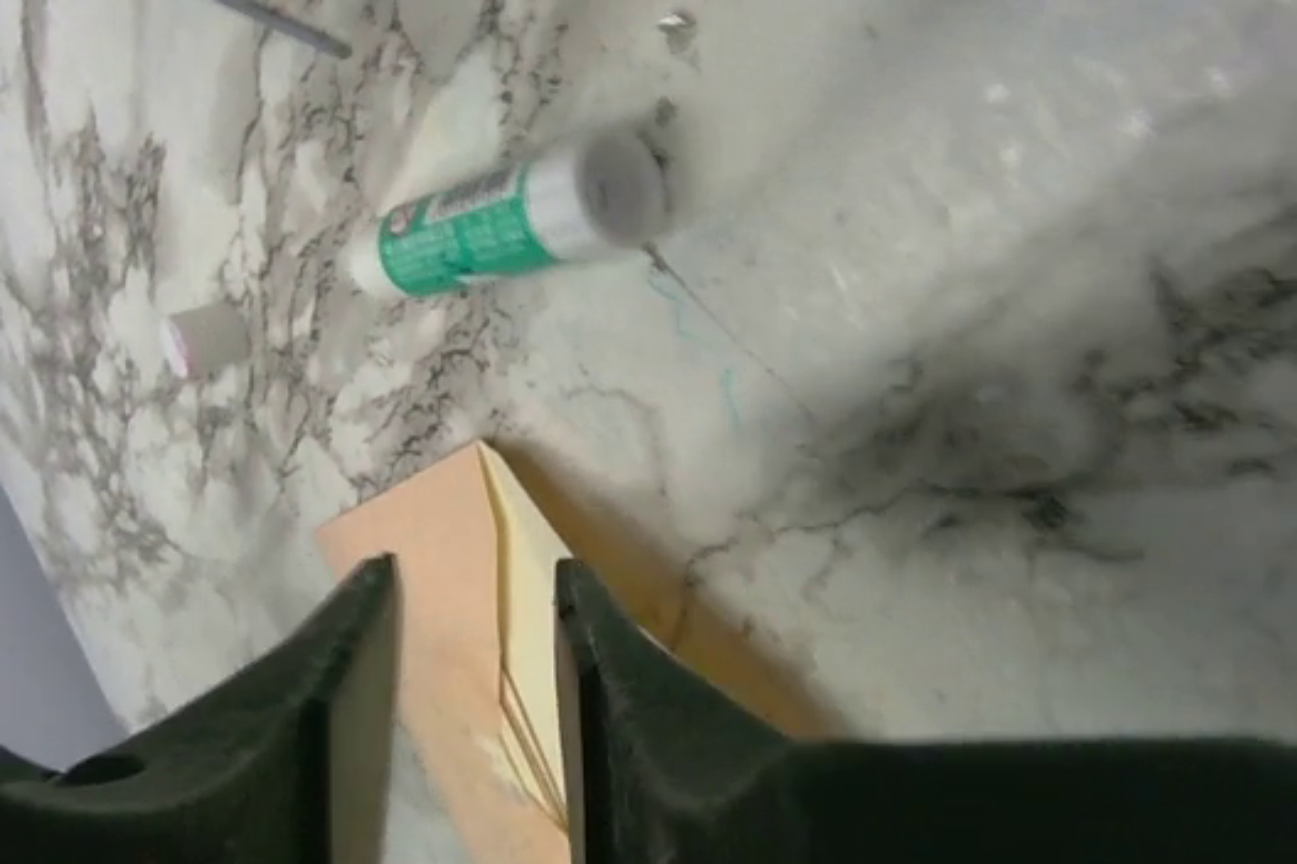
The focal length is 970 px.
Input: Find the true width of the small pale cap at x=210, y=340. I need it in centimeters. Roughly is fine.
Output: 3 cm
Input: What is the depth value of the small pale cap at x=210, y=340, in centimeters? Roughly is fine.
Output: 30 cm
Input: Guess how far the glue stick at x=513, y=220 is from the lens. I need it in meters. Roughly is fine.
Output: 0.16 m
